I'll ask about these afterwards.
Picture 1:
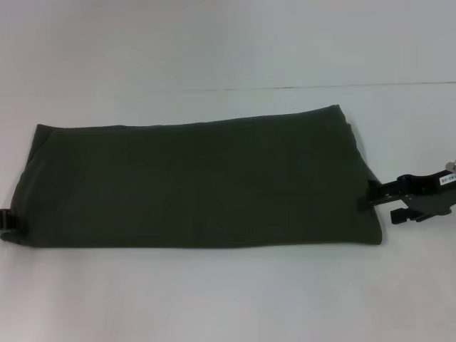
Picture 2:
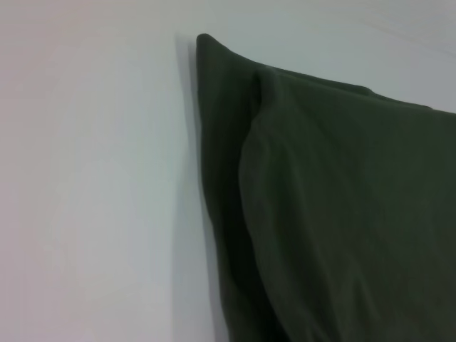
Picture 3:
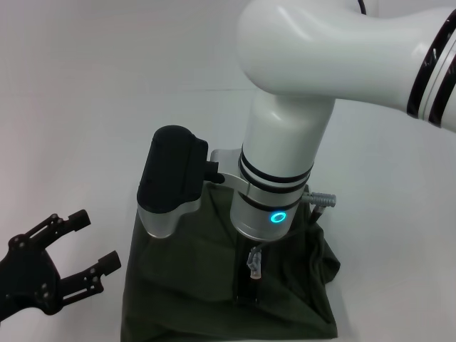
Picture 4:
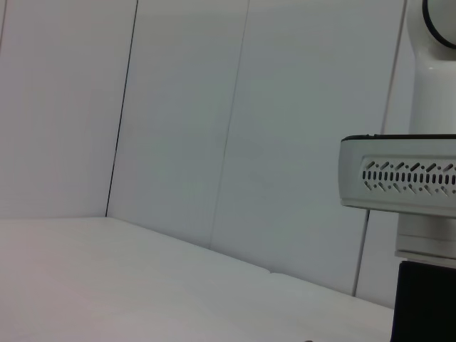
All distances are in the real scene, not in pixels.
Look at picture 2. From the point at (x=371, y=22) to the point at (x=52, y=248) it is 342 mm.
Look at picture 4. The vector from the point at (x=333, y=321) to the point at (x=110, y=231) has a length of 591 mm.
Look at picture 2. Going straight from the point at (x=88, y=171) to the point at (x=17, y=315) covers 70 mm.
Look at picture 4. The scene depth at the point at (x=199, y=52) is 1086 mm.
